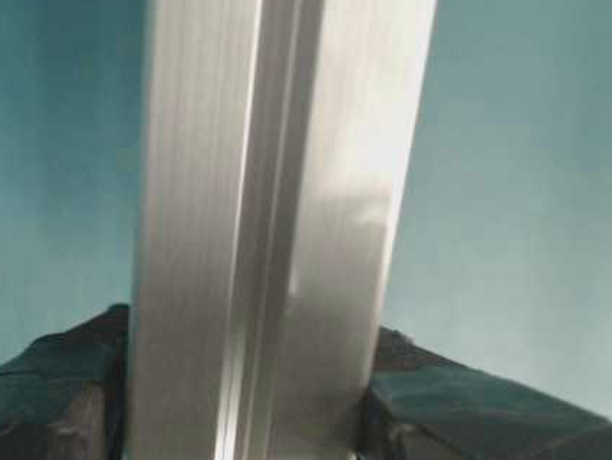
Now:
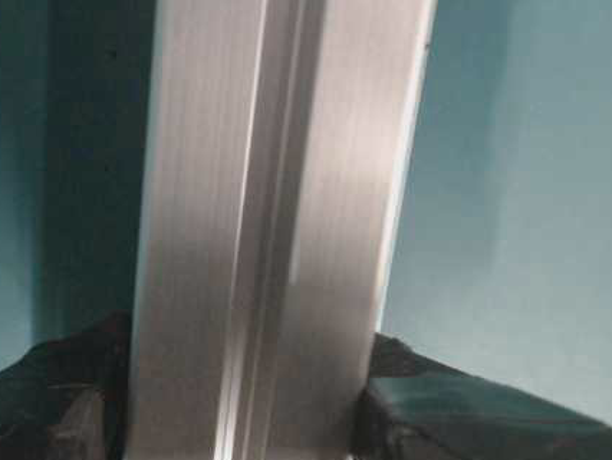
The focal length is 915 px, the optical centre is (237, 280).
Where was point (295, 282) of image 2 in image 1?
moved
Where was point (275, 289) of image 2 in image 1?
moved
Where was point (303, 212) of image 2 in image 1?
moved
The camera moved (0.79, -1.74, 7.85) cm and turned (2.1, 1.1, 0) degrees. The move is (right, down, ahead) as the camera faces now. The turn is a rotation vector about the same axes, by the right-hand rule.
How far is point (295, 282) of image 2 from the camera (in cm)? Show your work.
In image 1: it moved, so can't triangulate
Depth by eye: about 11.0 cm
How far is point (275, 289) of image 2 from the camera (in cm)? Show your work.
In image 1: it moved, so can't triangulate
Depth by eye: about 11.2 cm
